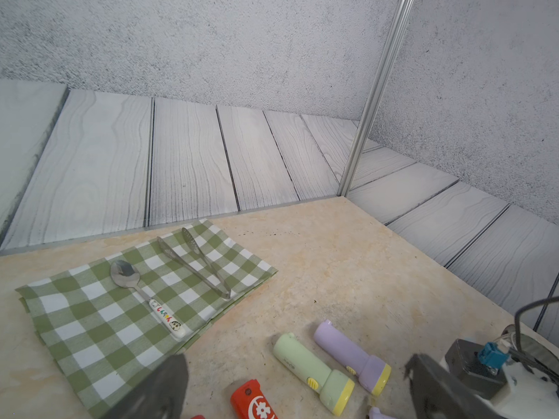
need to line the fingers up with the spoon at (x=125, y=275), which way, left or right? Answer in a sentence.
Relative to the gripper, the spoon at (x=125, y=275) is on the left.
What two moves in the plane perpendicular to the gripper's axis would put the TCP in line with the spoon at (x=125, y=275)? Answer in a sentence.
In the tool frame, pointing the fingers straight at the spoon at (x=125, y=275) calls for a shift of 26.8 cm left and 15.2 cm down.
